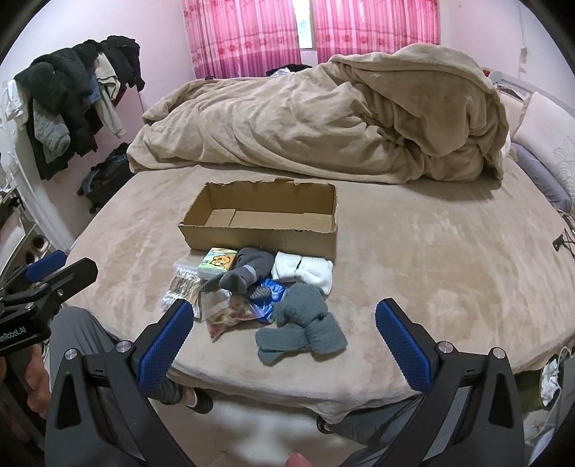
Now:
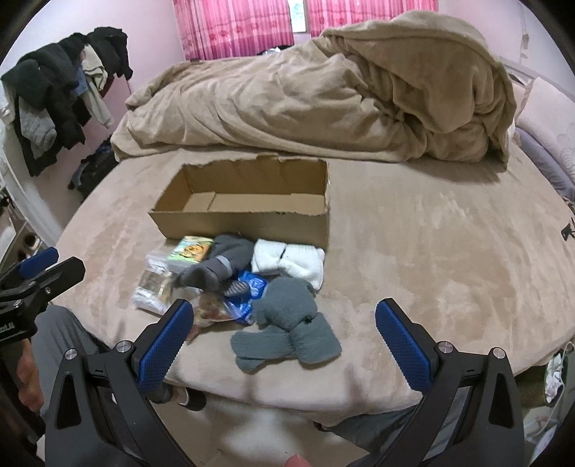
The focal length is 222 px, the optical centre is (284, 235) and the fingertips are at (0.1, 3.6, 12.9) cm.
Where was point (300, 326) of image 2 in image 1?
[314, 323]
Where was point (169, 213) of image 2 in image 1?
[198, 227]
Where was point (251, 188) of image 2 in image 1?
[268, 206]
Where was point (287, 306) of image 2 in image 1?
[303, 307]
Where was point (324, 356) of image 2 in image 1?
[333, 348]
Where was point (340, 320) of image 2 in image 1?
[345, 320]
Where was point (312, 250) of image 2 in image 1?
[323, 261]
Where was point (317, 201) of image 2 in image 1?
[326, 220]
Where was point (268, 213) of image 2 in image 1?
[288, 230]
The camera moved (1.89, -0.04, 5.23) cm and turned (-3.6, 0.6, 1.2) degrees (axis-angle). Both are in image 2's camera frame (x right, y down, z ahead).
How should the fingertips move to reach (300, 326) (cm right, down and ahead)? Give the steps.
Match in image 1: (314, 323)
Lens distortion: small
Without the rotation = (314, 323) rotated by (3.6, -0.6, -1.2) degrees = (313, 307)
Parallax in y = 307 − 326 = -19 px
Pixels from centre = 307 − 235 = 72 px
Depth = (focal length × move down − pixels from centre × move ahead) / parallax = (222 × (-0.04) − 72 × 5.23) / (-19) = (-8.88 − 376.56) / (-19) = -385.44 / (-19) = 20.3 cm
Right of the camera ≈ 1.6 cm
Down from the camera ≈ 8.9 cm
From the fingertips = (right, down, depth) − fingertips = (1.6, 8.9, 20.3) − (0.1, 3.6, 12.9) = (1.5, 5.3, 7.4) cm
Is that point where the fingertips would close? no
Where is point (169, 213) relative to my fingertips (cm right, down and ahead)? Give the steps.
Match in image 1: (198, 227)
Lens distortion: too large to triangulate
Depth ≈ 26.5 cm
Right of the camera ≈ -15.3 cm
Down from the camera ≈ -3.0 cm
From the fingertips = (right, down, depth) − fingertips = (-15.3, -3.0, 26.5) − (0.1, 3.6, 12.9) = (-15.4, -6.6, 13.6) cm
Is that point where the fingertips would close? no
